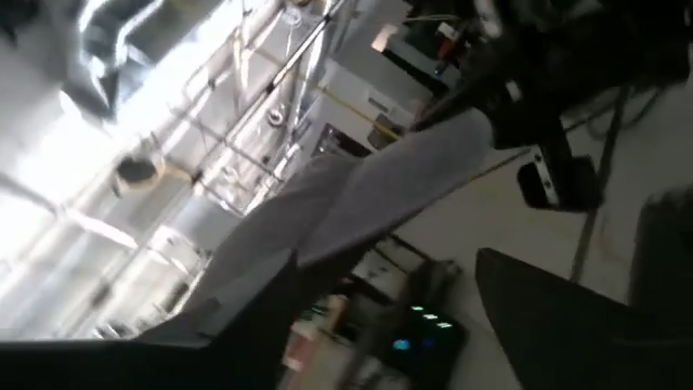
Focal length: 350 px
Operator: How far is the surface at x=583, y=327 located from the surface at x=628, y=315? Reply in plain English.
Robot: distance from the surface at x=583, y=327 to the surface at x=628, y=315 is roughly 0.008 meters
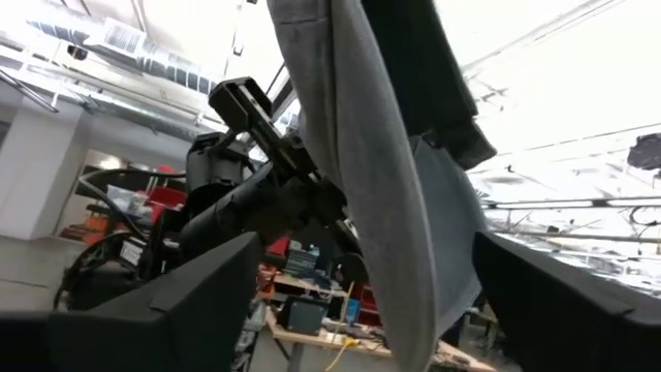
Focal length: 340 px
Operator: How far is the surface at x=315, y=205 located from the surface at x=77, y=163? Reply in plain English.
Robot: distance from the surface at x=315, y=205 to the surface at x=77, y=163 is roughly 6.011 meters
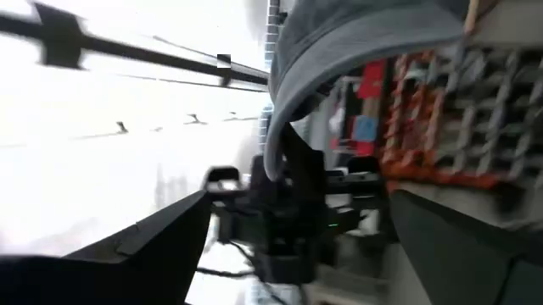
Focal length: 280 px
Operator: How far is the surface at x=500, y=241 located from the surface at x=365, y=104? Reply in plain English.
Robot: distance from the surface at x=500, y=241 to the surface at x=365, y=104 is roughly 2.153 meters
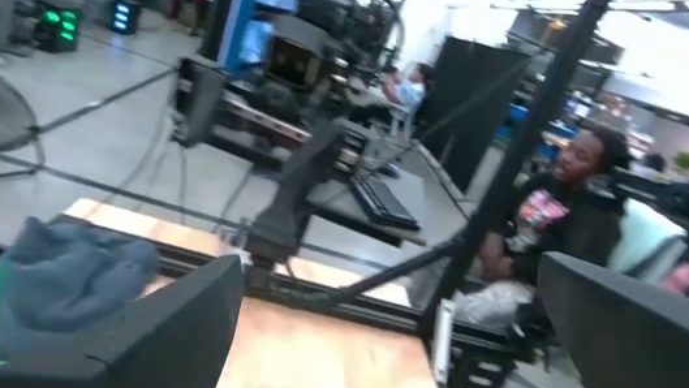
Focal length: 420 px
Operator: How far is the surface at x=22, y=160 located from the surface at x=46, y=38? Reply in plain English.
Robot: distance from the surface at x=22, y=160 to the surface at x=46, y=38 is roughly 2.525 meters
